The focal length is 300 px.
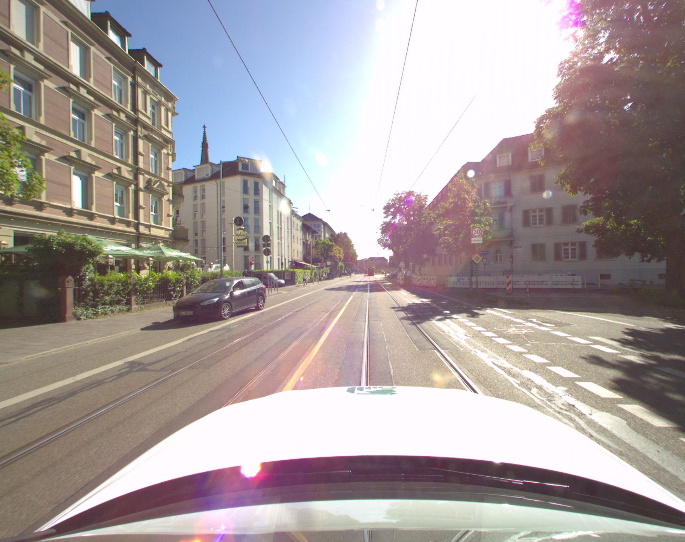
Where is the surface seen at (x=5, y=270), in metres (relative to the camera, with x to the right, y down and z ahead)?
(-11.66, -0.01, 11.68)

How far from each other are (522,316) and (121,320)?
1363cm

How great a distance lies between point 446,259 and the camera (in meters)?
39.9

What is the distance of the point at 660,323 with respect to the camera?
25.0 feet

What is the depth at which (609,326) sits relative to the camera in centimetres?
749

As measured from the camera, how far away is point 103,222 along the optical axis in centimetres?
1923

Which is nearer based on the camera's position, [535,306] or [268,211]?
[535,306]

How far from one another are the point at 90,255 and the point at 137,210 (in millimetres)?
12650

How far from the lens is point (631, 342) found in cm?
593

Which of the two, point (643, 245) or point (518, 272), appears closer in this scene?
point (643, 245)

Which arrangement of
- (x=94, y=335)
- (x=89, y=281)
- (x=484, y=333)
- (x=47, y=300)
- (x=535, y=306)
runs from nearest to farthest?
(x=484, y=333), (x=94, y=335), (x=47, y=300), (x=89, y=281), (x=535, y=306)

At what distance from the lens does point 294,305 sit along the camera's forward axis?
14.9 meters

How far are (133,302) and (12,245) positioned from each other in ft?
21.4

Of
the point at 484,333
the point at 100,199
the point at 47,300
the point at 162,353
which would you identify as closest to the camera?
the point at 162,353

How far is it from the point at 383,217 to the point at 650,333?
128ft

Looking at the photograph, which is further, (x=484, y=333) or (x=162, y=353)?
(x=484, y=333)

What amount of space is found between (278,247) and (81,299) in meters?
42.4

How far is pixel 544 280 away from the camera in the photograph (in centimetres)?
2687

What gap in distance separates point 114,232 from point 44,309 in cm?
1094

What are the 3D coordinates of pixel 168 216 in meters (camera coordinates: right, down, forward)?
(-13.29, -4.18, 24.80)

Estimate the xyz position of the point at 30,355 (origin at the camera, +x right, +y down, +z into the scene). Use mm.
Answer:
(-6598, 1770, 7092)

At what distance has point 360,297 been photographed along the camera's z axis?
59.6 ft

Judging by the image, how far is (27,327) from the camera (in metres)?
9.60
